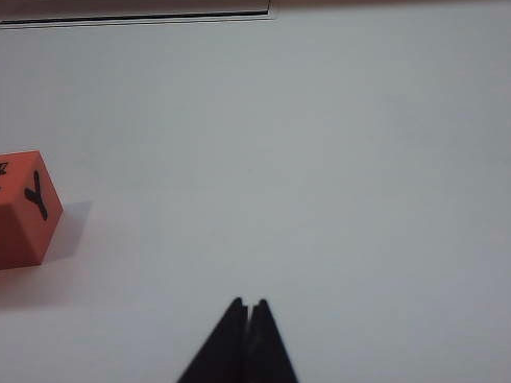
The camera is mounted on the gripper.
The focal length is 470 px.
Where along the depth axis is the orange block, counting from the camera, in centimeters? Roughly 26.4 cm from the viewpoint.
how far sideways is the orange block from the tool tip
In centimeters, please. For the orange block: 15.5 cm left.
